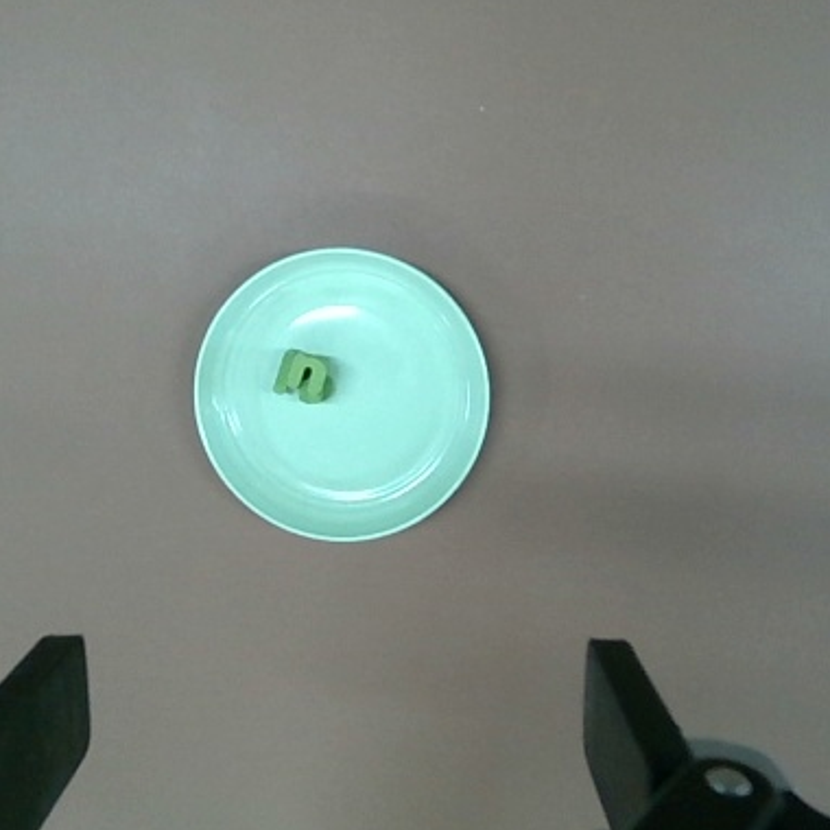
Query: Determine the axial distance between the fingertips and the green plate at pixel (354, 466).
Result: 43.1 cm
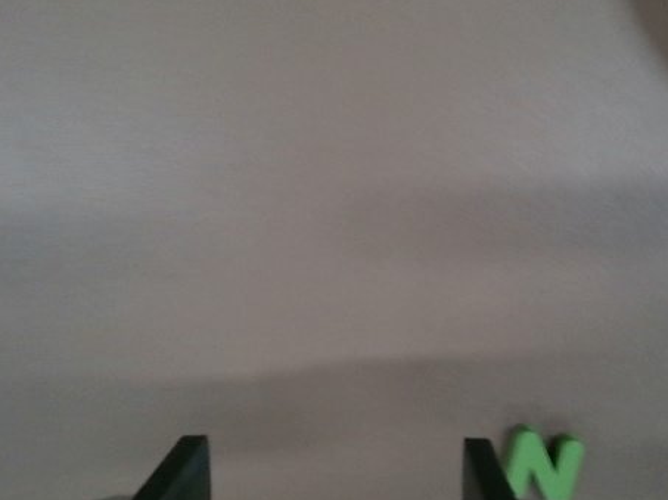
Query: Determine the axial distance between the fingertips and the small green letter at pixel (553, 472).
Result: 8.3 cm
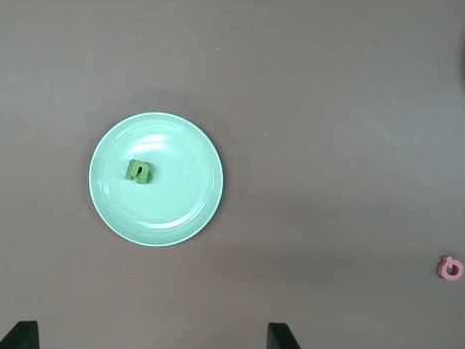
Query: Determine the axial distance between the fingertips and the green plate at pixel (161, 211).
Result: 44.1 cm
